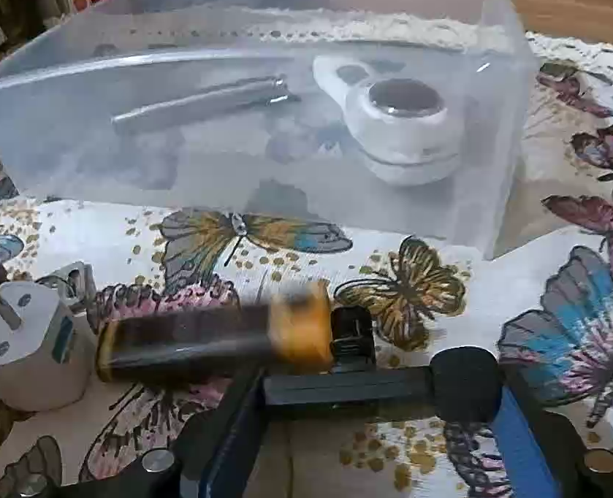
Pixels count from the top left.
Depth to the point at <535, 467>, please.
[a] 1.9 centimeters
[b] 6.9 centimeters
[c] 3.7 centimeters
[d] 1.0 centimeters
[b] 6.9 centimeters
Is the distance from the camera to the point at <473, 233> smaller than the distance from the camera to the point at <104, 373>?
[a] No
[b] Yes
[a] No
i need the depth for the point at <394, 309>
[a] 54.2 centimeters
[b] 106.5 centimeters
[c] 27.6 centimeters
[d] 14.1 centimeters
[d] 14.1 centimeters
How far from the grey metal rod at <205, 104> is the white round clip lens at <402, 119>?
[a] 4.3 centimeters
[b] 2.8 centimeters
[c] 10.1 centimeters
[d] 6.6 centimeters
[d] 6.6 centimeters
need distance the point at <428, 178> to the point at <535, 467>
[a] 9.7 centimeters
[b] 17.9 centimeters
[a] 9.7 centimeters
The grey metal rod at <205, 104>: more than 20 centimeters from the lens or not?
[a] Yes
[b] No
[b] No
Which of the point at <234, 340> and the point at <551, 231> is at the front, depth-wise?
[a] the point at <551, 231>
[b] the point at <234, 340>
[b] the point at <234, 340>
For this image, determine the depth of the white round clip lens at <402, 119>.
[a] 7.1 centimeters
[b] 12.8 centimeters
[b] 12.8 centimeters
